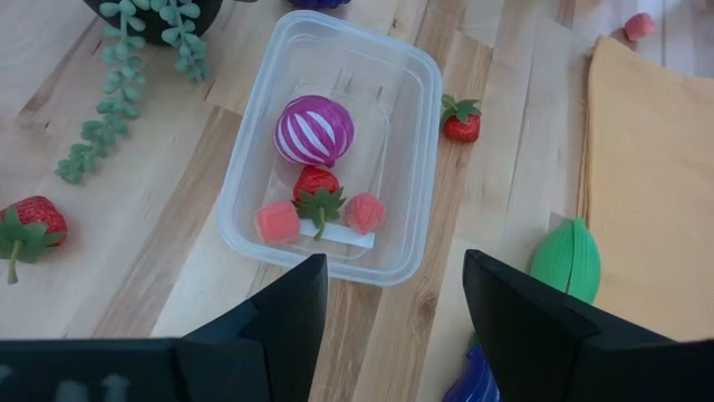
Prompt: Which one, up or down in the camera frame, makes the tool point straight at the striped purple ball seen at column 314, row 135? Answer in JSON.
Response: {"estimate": "up"}

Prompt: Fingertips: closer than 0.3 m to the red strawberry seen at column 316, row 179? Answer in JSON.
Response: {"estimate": true}

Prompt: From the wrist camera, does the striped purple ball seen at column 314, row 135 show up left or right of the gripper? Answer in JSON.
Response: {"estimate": "left"}

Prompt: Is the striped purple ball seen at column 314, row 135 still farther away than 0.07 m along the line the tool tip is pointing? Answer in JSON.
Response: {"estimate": true}

